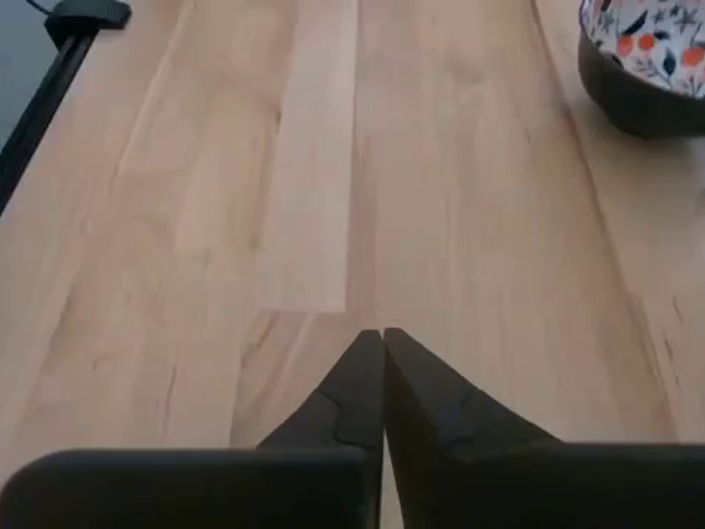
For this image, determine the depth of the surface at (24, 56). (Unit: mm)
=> 397
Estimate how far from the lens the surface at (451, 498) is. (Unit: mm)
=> 62
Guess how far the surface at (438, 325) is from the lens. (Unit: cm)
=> 22.5
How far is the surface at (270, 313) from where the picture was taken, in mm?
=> 228
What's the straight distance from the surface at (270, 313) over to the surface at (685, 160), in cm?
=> 25.5
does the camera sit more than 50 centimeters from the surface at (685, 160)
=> no
